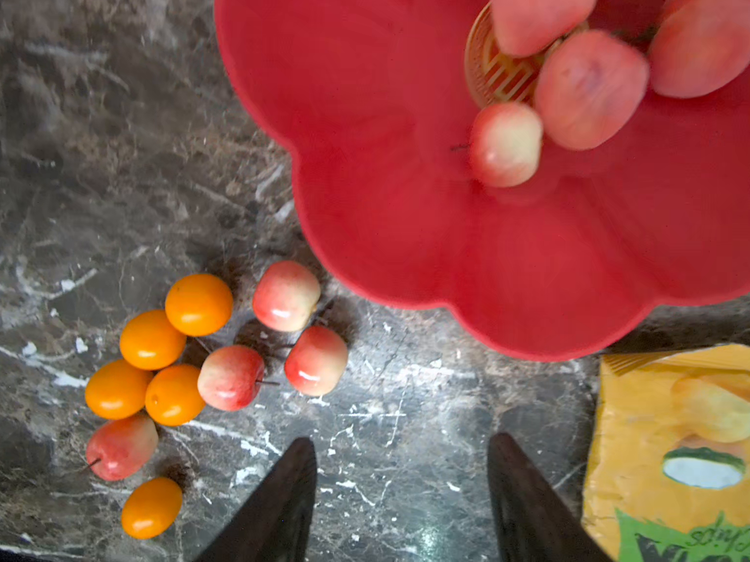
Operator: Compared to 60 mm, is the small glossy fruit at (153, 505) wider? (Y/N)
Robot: N.
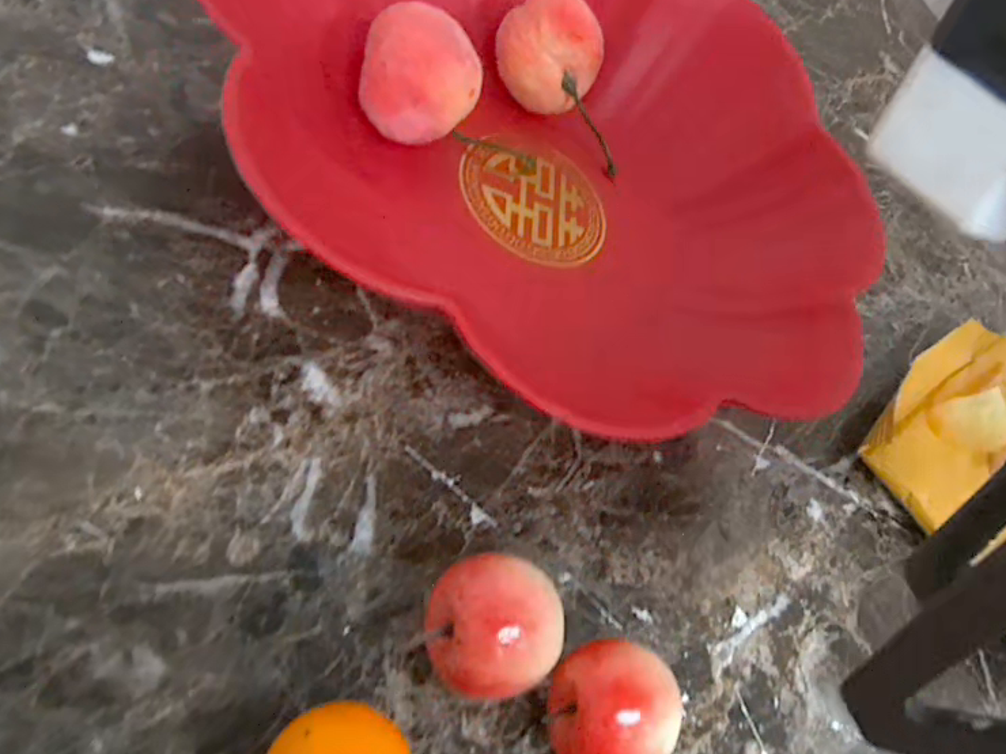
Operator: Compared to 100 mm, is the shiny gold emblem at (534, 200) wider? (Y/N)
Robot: N.
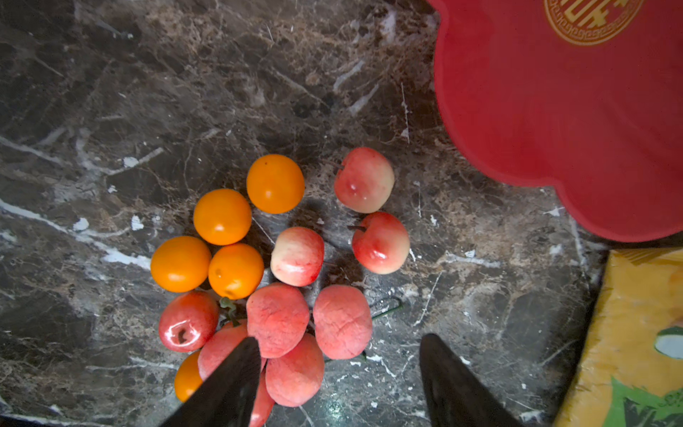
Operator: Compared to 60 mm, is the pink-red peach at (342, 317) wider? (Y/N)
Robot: N.
